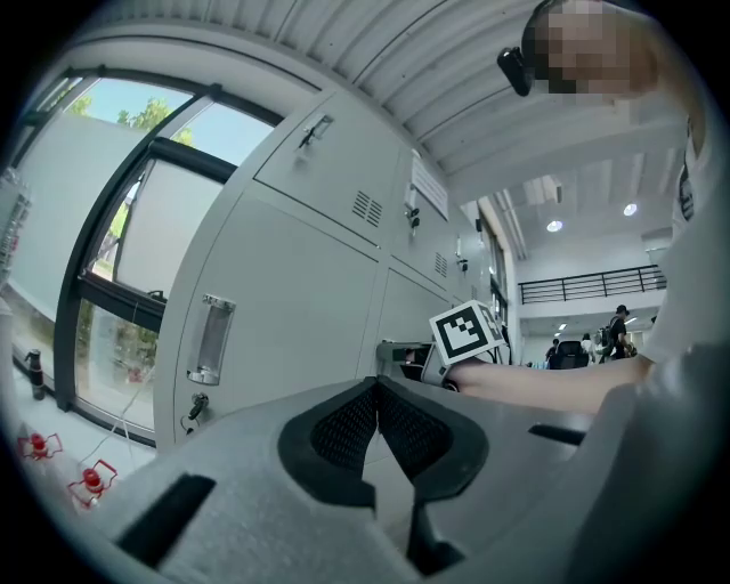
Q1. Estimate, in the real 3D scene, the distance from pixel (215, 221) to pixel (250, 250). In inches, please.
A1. Approximately 2.5 in.

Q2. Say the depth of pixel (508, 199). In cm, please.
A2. It's about 327.2 cm away.

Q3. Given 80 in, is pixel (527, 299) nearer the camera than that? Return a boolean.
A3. False

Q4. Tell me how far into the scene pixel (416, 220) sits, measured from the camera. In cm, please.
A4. Approximately 38.9 cm.

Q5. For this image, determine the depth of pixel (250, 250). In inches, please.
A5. It's roughly 8.0 in from the lens.

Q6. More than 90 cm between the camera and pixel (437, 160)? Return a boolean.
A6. True

